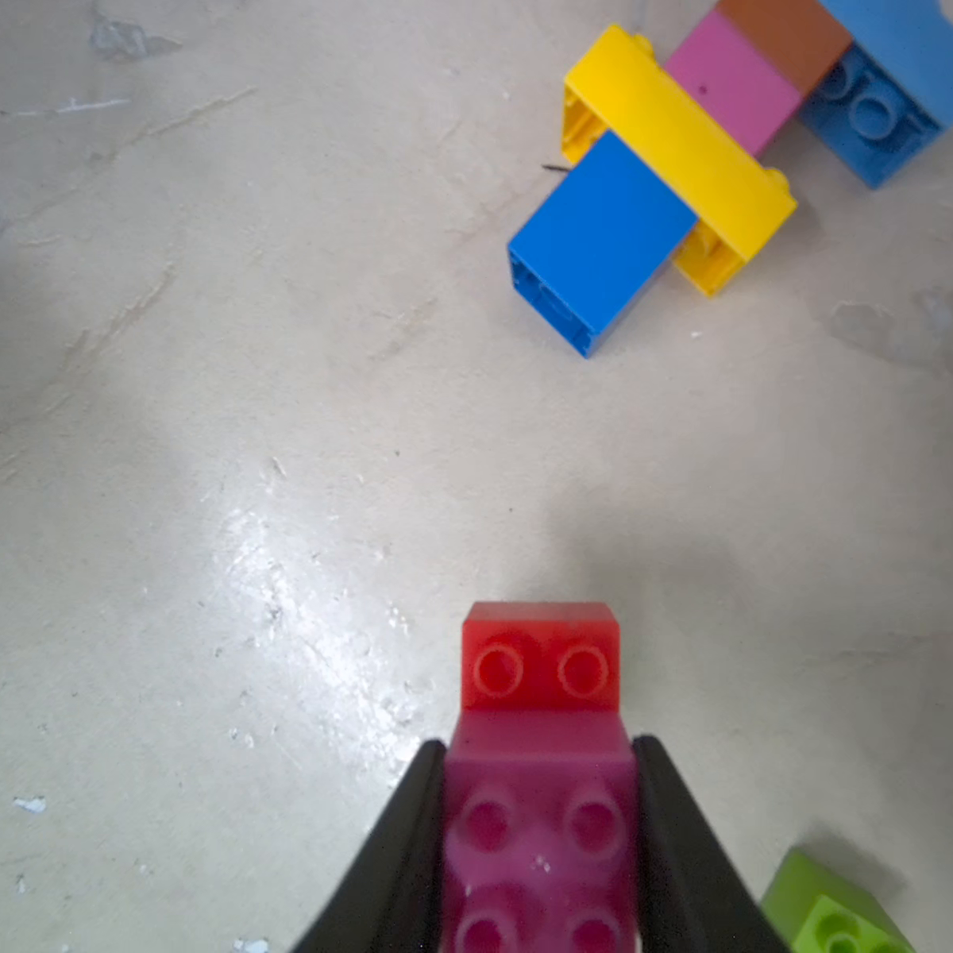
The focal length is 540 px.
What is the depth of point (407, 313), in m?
0.167
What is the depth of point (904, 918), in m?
0.168
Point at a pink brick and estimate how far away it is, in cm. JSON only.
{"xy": [718, 67], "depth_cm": 13.5}
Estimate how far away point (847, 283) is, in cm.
16.8
